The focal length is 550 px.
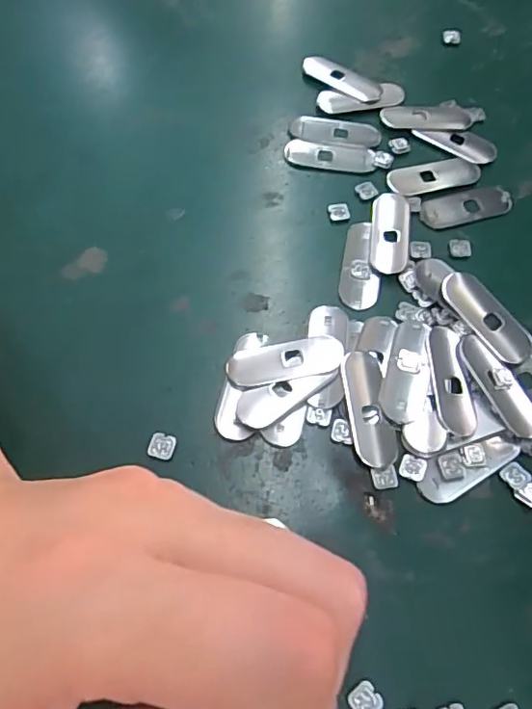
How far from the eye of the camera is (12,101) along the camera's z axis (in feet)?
1.024

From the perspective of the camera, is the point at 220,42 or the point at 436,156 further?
the point at 220,42

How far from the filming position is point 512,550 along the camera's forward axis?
0.720ft

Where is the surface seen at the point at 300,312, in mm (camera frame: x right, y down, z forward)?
(16, -20, 261)

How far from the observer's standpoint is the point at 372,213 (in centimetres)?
28.2

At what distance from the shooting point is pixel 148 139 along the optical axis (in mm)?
301

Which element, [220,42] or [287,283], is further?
[220,42]

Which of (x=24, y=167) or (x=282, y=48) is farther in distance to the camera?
(x=282, y=48)

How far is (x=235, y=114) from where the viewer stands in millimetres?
307

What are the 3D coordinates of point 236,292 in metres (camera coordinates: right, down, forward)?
(-0.014, -0.030, 0.264)

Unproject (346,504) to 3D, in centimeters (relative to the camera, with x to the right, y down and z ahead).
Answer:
(3.3, 6.1, 22.5)

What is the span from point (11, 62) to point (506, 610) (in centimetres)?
37.9

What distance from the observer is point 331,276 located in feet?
0.884

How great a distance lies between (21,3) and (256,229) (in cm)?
22.0

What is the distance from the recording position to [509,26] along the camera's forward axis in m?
0.350

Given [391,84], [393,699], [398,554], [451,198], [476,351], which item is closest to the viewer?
[393,699]

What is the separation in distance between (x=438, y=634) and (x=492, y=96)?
11.38 inches

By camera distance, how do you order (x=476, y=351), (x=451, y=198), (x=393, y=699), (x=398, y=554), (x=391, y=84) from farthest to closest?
(x=391, y=84) > (x=451, y=198) > (x=476, y=351) > (x=398, y=554) > (x=393, y=699)

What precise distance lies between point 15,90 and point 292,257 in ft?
0.630

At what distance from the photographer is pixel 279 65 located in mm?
321

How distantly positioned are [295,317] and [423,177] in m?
0.110

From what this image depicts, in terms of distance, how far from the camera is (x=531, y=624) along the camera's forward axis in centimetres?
20.8

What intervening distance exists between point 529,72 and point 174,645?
14.70 inches
